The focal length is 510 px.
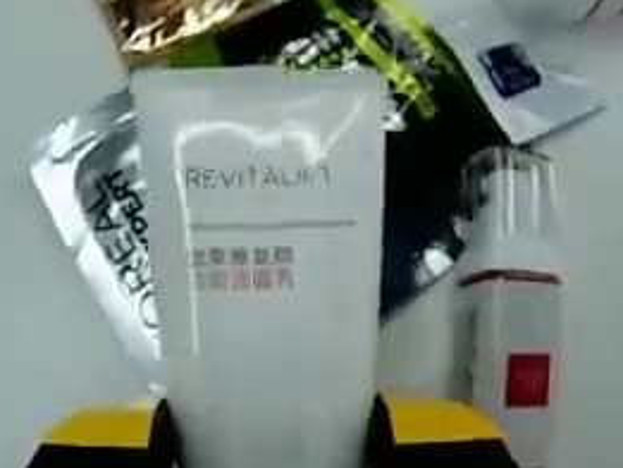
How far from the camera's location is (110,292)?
0.497ft

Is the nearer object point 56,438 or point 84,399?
point 56,438

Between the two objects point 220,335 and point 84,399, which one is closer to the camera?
point 220,335

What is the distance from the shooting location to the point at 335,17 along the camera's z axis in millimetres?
185

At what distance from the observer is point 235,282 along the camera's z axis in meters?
0.087

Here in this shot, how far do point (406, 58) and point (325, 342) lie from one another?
0.128 metres

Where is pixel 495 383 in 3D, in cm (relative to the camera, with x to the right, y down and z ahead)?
(5.0, 4.1, 12.8)

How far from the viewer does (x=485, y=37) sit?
0.187 m

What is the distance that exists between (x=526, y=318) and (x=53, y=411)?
146 millimetres

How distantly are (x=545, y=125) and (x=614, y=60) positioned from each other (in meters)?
0.069

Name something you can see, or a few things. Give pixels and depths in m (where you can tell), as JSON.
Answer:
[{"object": "green-and-black sachet", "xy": [361, 51], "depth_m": 0.181}, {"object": "silver sachet", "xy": [99, 244], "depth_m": 0.154}, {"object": "clear-capped bottle", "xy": [507, 313]}]

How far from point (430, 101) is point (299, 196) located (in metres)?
0.111

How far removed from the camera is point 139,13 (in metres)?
0.181

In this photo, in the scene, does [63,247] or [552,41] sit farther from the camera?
[552,41]

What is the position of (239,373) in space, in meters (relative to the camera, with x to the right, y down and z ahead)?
(-0.013, 0.026, 0.092)

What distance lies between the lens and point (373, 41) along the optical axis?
0.183m

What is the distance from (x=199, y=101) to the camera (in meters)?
0.080

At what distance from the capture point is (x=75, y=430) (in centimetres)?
8.5
